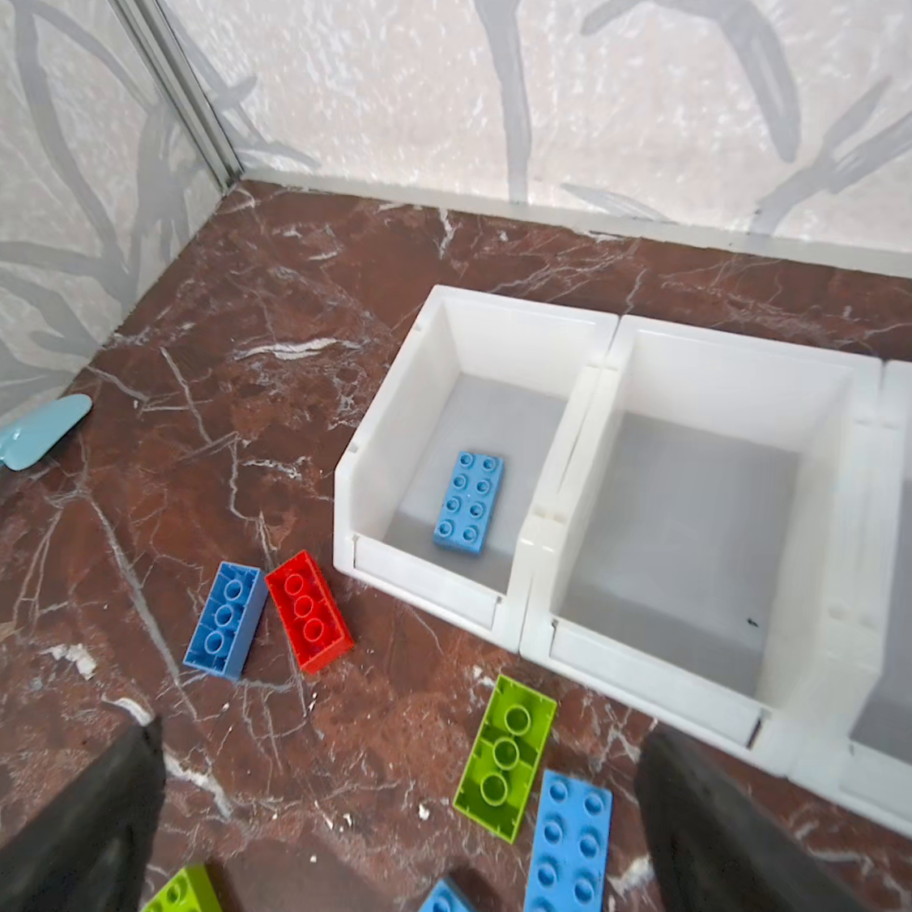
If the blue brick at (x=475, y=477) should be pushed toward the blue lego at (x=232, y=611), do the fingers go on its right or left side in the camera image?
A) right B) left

A

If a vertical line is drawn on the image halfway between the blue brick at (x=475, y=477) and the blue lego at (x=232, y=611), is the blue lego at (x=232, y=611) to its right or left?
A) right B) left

B

